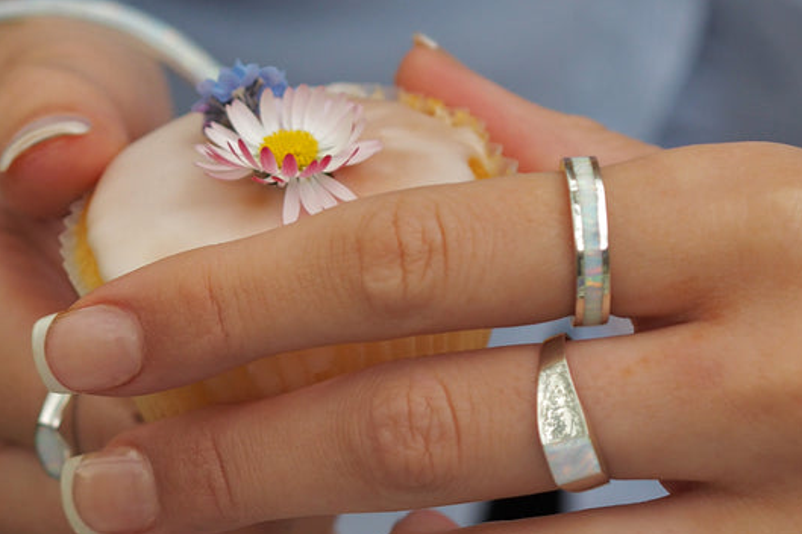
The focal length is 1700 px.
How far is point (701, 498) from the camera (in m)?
0.207
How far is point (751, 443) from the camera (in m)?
0.200
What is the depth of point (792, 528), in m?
0.202
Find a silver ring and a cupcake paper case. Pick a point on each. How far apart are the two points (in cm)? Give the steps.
Silver ring: at (588, 240), depth: about 19.8 cm
Cupcake paper case: at (270, 188), depth: about 22.1 cm
Gap across the image: about 3.9 cm
Depth gap = 22.1 - 19.8 = 2.3 cm
Distance = sqrt(gap across the image^2 + depth gap^2) = sqrt(3.9^2 + 2.3^2) = 4.5 cm
